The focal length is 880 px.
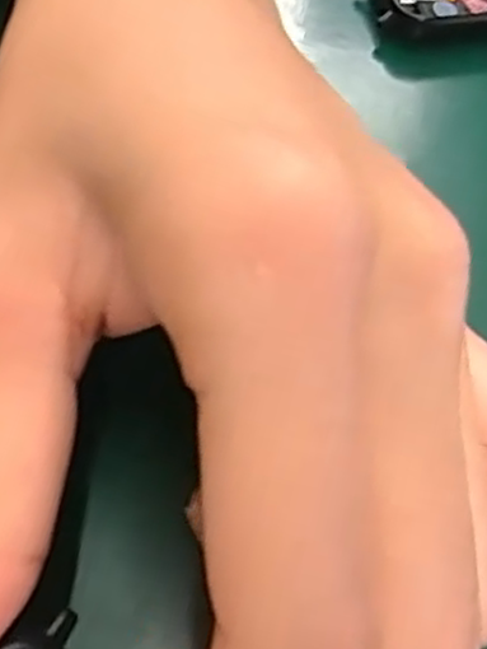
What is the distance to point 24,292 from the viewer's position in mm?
130

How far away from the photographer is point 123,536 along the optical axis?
0.16 meters

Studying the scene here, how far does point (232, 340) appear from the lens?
103mm

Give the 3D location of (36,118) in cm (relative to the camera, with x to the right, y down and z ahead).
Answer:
(-3.2, -3.2, 13.5)

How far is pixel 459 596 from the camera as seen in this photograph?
11.7 cm

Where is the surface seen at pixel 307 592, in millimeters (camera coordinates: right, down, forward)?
(7, 29, 103)

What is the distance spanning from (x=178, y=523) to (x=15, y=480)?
1.68 inches

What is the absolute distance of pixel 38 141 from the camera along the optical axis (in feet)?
0.43

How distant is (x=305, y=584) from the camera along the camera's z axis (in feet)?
0.34

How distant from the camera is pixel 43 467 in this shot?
0.12 metres

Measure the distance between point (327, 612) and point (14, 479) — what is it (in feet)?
0.15

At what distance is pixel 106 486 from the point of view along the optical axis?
0.16 m

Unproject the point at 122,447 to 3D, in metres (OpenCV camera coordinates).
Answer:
(-0.020, 0.020, 0.154)

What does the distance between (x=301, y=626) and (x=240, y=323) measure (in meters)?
0.03

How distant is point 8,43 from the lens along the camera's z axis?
149 mm

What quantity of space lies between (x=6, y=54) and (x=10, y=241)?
38mm

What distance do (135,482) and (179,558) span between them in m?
0.01
